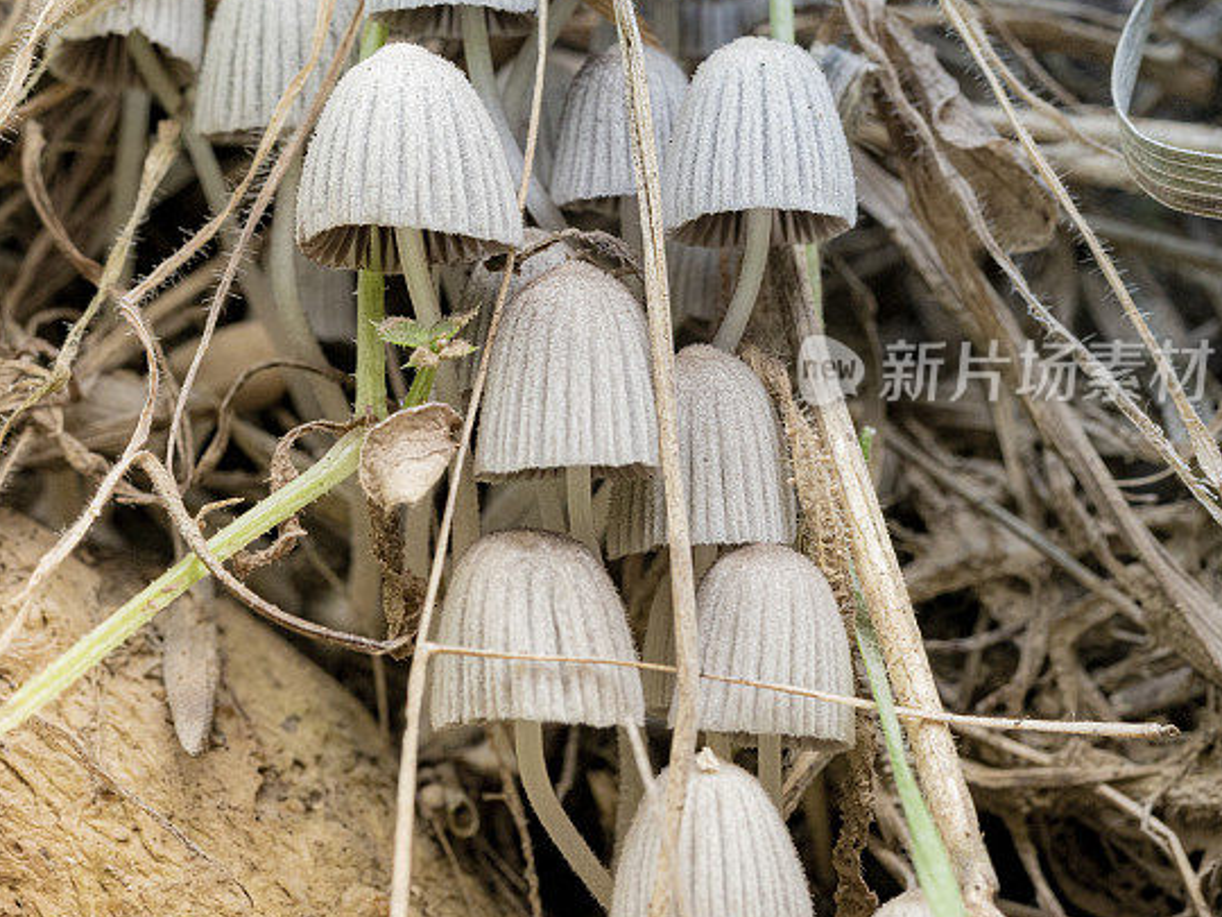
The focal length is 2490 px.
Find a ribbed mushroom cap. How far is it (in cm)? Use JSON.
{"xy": [406, 166], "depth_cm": 16.0}
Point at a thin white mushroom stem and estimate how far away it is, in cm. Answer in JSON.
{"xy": [555, 811], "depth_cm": 17.1}
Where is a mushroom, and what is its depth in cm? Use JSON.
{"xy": [548, 684], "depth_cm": 15.7}
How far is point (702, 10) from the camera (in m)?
0.198
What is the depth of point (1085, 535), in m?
0.204
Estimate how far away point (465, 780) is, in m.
0.192
